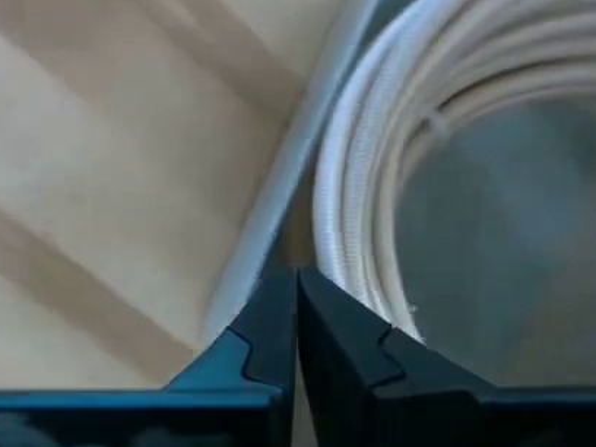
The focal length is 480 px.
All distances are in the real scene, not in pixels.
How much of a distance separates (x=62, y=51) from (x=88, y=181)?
0.144ft

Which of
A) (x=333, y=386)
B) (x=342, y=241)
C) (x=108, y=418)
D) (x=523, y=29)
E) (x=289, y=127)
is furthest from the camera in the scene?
(x=289, y=127)

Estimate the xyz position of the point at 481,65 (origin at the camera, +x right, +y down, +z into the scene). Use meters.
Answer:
(0.057, -0.049, 0.153)

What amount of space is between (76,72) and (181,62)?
35 millimetres

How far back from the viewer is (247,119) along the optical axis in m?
0.17

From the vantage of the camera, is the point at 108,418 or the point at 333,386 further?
the point at 333,386

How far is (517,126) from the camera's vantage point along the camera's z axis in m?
0.19

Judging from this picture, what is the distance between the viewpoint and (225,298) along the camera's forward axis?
0.586 feet

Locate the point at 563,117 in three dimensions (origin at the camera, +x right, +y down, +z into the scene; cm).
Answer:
(10.1, -4.0, 18.9)

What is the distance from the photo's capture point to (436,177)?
0.18 metres

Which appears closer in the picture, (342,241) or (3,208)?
(342,241)

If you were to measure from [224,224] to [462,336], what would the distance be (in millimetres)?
106

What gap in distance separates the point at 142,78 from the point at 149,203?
4.4cm

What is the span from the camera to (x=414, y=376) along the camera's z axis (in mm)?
64

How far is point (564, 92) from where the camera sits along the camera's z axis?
0.17m

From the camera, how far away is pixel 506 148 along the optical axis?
19.0cm

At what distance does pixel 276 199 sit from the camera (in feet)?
0.58

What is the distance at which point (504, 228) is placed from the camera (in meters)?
0.20

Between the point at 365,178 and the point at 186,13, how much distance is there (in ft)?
0.29

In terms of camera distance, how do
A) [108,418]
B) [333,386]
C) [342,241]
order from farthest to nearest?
[342,241] → [333,386] → [108,418]

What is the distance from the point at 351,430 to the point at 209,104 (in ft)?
0.42

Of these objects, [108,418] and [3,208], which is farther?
[3,208]

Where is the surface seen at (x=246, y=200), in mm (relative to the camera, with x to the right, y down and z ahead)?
(-19, -8, 176)
